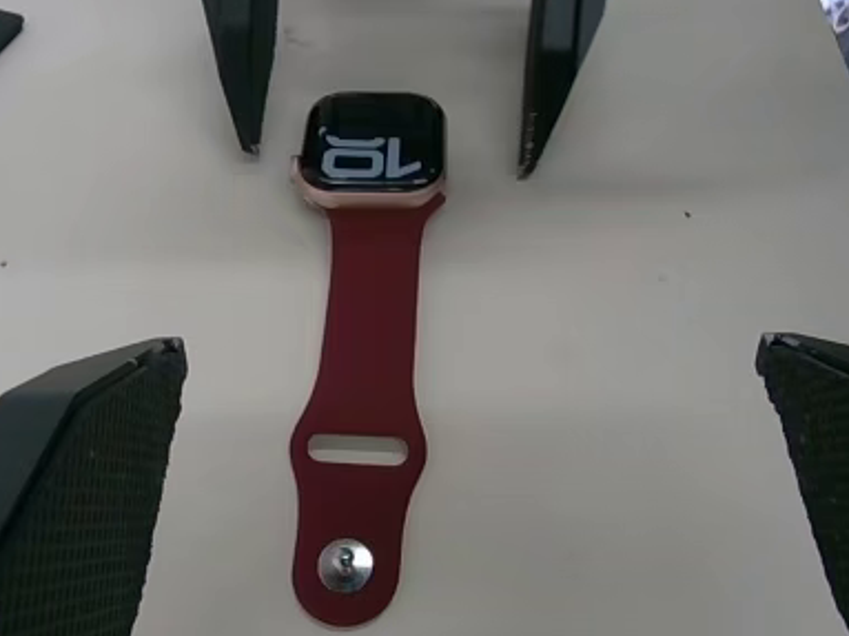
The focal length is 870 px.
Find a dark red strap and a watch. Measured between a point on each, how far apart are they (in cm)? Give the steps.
Dark red strap: at (362, 397), depth ≈ 18.9 cm
Watch: at (369, 169), depth ≈ 21.8 cm
Difference in the image plane ≈ 5.3 cm
Depth difference = 21.8 - 18.9 = 2.9 cm
Straight-line distance = sqrt(difference in the image plane^2 + depth difference^2) = sqrt(5.3^2 + 2.9^2) = 6.0 cm
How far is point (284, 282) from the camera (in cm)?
20.5
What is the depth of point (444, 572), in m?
0.162
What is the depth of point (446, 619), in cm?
15.7
